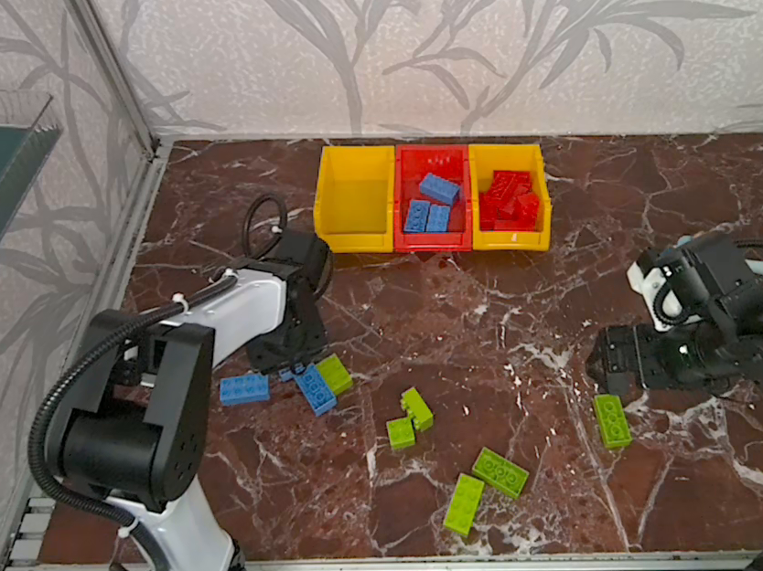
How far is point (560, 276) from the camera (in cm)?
104.9
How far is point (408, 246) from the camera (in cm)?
104.2
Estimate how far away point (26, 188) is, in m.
0.74
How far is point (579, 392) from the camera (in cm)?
92.6
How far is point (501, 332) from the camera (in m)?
0.98
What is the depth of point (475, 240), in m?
1.04
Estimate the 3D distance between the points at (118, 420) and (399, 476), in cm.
45.1
